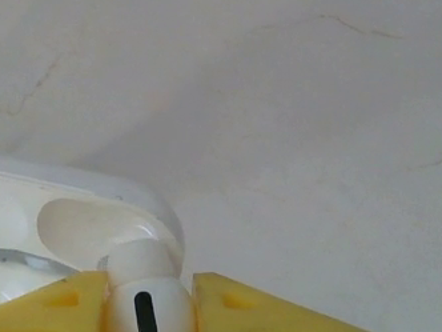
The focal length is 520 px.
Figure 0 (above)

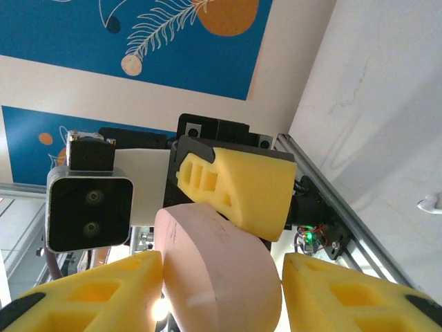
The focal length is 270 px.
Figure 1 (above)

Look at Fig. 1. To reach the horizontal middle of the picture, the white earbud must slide left.
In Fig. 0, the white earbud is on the left.
